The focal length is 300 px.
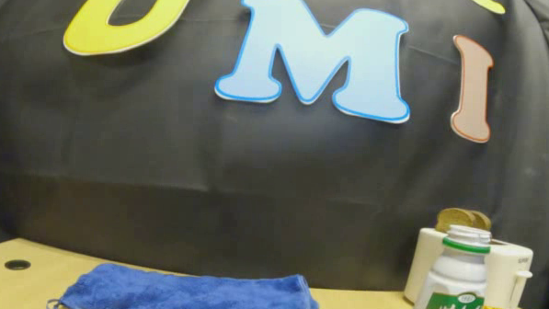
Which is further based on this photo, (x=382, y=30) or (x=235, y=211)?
(x=382, y=30)

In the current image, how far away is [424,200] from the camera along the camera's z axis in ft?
1.863

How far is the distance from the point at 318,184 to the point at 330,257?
0.169 metres

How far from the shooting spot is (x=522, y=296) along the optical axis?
47.4 centimetres

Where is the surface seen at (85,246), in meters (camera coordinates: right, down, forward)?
(-0.428, 0.206, 0.522)

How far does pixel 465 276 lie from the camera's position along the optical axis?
163 millimetres

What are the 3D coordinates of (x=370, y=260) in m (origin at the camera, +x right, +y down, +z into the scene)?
(0.200, 0.246, 0.544)

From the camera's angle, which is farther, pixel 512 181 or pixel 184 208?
pixel 512 181

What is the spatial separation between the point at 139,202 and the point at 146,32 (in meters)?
0.412

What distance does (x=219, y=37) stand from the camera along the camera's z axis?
1.956ft

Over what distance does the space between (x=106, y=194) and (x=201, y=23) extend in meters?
0.470

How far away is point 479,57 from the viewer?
62.6 cm

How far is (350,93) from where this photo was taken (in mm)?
583

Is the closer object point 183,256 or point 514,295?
point 514,295

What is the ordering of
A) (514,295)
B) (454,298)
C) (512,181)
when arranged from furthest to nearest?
(512,181), (514,295), (454,298)

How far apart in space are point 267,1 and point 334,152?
1.473ft

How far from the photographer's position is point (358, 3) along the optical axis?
2.073 ft

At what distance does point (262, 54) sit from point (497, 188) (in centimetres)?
68.2

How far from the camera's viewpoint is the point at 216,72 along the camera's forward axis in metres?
0.581

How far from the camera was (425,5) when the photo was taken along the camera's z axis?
63.9 cm

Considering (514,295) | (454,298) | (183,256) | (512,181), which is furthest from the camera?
(512,181)

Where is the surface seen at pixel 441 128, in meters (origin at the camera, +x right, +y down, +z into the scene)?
(0.380, -0.085, 0.594)

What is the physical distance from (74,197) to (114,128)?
19.1cm
